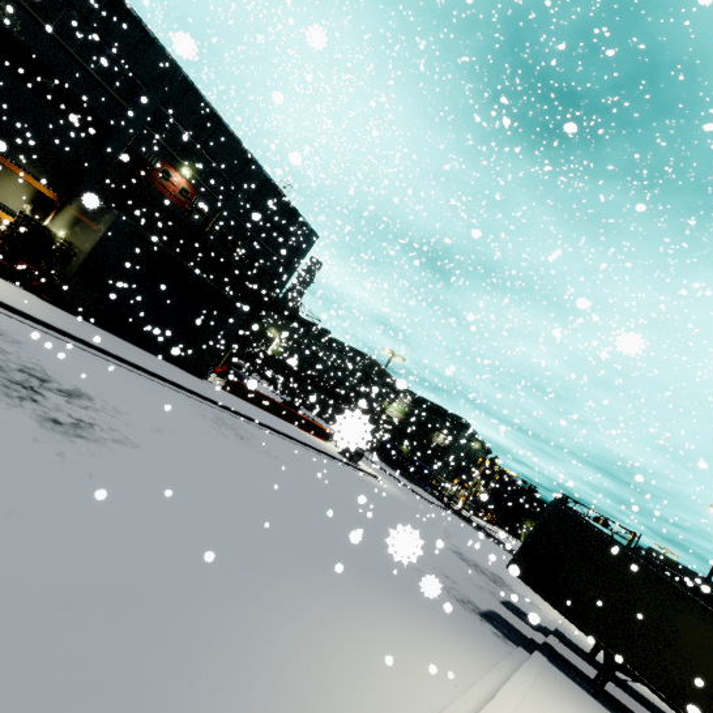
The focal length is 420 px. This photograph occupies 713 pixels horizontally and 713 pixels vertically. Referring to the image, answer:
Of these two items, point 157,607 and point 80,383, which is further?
point 80,383

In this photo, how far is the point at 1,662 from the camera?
3.22 m

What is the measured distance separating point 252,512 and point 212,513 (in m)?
1.67

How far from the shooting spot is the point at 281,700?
4.82 metres

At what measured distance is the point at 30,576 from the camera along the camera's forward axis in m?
4.12

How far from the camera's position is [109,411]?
33.1ft

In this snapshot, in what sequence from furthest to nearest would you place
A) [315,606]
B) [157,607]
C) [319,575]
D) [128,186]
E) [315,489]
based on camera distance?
[128,186] → [315,489] → [319,575] → [315,606] → [157,607]

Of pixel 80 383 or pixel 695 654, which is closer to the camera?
pixel 80 383

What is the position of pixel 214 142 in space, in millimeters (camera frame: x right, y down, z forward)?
(-9735, -14556, 27552)

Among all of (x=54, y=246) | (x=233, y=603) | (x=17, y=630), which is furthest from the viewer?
(x=54, y=246)

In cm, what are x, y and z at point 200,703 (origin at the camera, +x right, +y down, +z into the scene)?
(-154, 337, 408)

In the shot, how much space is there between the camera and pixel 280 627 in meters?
6.18

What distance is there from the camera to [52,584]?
4.22 m

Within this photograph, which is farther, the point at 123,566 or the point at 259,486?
the point at 259,486

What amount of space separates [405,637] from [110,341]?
52.3 ft

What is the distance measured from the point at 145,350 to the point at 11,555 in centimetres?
1881

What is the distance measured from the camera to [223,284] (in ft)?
105

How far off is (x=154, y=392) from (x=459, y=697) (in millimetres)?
12824

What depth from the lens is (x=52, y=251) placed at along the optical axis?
19.0 m

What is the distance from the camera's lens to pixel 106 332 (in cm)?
1906

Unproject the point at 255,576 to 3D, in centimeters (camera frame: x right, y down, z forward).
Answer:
(-175, 373, 711)

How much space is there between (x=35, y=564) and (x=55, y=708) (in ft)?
5.47

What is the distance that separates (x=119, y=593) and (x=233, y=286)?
3024cm
